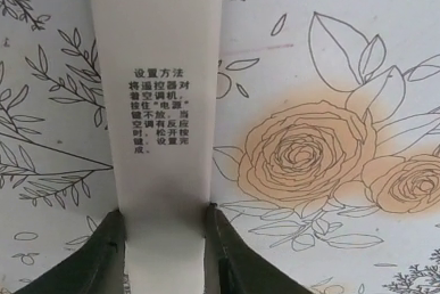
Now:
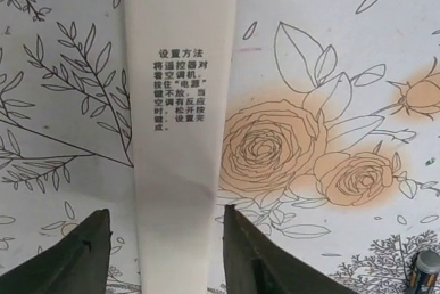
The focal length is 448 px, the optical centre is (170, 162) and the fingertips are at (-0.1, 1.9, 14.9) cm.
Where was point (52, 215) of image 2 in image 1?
[76, 230]
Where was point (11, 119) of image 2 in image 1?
[22, 135]
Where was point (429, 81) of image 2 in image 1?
out of view
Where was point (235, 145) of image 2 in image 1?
[269, 152]
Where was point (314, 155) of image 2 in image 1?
[361, 160]
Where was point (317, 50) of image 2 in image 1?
[361, 42]
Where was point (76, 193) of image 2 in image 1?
[98, 207]
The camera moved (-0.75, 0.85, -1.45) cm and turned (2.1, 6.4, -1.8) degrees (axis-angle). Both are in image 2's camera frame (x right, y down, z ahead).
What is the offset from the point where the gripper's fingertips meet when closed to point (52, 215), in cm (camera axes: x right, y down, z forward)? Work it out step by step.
Same point in image 1: (76, 230)
Lens distortion: small
Without the rotation = (76, 230) rotated by (-2.1, -6.4, 1.8) degrees = (19, 245)
Disparity in x = 19 − 52 = -33 px
Pixels from centre = 19 − 170 = -151 px
Depth = (focal length × move right − pixels from centre × move ahead) / disparity = (448 × (-0.75) − (-151) × (-1.45)) / (-33) = (-336 − 218.95) / (-33) = -554.95 / (-33) = 16.8 cm
Right of the camera = (x − centre x) × depth / focal length = (52 − 170) × 16.8 / 448 = -4.4 cm
Down from the camera = (y − centre y) × depth / focal length = (215 − 162) × 16.8 / 448 = 2.0 cm
From the fingertips = (right, down, depth) − fingertips = (-4.4, 2.0, 16.8) − (-0.1, 1.9, 14.9) = (-4.3, 0.1, 1.9) cm
If I closed now, would that point be between the fingertips? maybe
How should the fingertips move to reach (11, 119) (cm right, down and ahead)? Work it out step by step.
Same point in image 1: (22, 135)
Lens distortion: small
Without the rotation = (22, 135) rotated by (-2.1, -6.4, 1.8) degrees = (-35, 145)
Disparity in x = -35 − 11 = -46 px
Pixels from centre = -35 − 170 = -205 px
Depth = (focal length × move right − pixels from centre × move ahead) / disparity = (448 × (-0.75) − (-205) × (-1.45)) / (-46) = (-336 − 297.25) / (-46) = -633.25 / (-46) = 13.8 cm
Right of the camera = (x − centre x) × depth / focal length = (11 − 170) × 13.8 / 448 = -4.9 cm
Down from the camera = (y − centre y) × depth / focal length = (119 − 162) × 13.8 / 448 = -1.3 cm
From the fingertips = (right, down, depth) − fingertips = (-4.9, -1.3, 13.8) − (-0.1, 1.9, 14.9) = (-4.8, -3.2, -1.1) cm
If I closed now, would that point be between the fingertips? no
